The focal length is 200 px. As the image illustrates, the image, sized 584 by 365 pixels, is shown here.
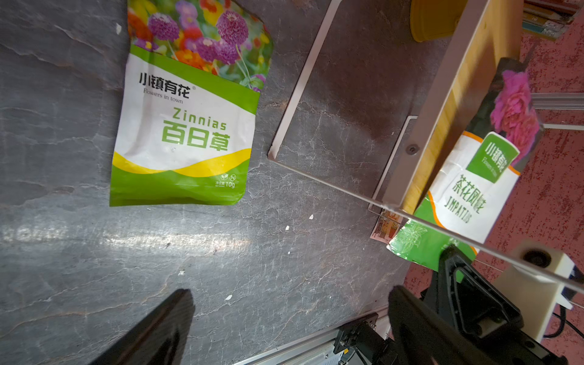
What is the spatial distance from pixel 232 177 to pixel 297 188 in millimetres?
102

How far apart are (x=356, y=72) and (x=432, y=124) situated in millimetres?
214

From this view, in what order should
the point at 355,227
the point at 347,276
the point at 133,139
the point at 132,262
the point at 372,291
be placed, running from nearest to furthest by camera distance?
1. the point at 133,139
2. the point at 132,262
3. the point at 355,227
4. the point at 347,276
5. the point at 372,291

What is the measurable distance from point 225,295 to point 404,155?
0.260m

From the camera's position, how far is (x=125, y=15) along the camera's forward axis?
0.147 meters

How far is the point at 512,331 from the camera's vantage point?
0.174 meters

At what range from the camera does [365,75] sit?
319 mm

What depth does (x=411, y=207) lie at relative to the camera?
0.470ft

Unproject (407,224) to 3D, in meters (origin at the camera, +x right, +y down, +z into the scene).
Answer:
(0.097, 0.033, 0.168)

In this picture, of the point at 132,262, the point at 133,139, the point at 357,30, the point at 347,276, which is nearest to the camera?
the point at 133,139

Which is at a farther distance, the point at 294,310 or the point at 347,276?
the point at 347,276

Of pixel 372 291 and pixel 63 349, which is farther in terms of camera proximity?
pixel 372 291

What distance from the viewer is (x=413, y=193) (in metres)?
0.136

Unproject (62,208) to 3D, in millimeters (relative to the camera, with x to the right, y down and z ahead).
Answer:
(-171, 19, 154)

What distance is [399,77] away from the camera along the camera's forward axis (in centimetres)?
37.6

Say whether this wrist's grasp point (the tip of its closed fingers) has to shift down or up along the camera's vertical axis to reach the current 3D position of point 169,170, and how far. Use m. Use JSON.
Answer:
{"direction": "up", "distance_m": 0.060}

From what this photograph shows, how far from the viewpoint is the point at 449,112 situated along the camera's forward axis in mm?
136

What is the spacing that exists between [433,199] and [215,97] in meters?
0.198

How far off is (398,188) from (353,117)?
22.4 cm

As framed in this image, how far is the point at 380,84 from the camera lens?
1.139ft

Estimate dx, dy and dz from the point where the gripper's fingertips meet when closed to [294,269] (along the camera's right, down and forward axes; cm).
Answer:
(0.8, 8.6, 24.5)

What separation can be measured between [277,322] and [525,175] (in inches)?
32.29

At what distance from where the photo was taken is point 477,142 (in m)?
0.152

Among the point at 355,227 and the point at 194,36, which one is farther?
the point at 355,227

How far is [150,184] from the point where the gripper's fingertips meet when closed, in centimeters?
15.4

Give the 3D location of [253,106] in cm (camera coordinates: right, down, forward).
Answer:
(-3.9, -7.3, 21.6)

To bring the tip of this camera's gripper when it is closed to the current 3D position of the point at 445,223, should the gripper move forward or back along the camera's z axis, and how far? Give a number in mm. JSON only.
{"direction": "forward", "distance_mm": 70}
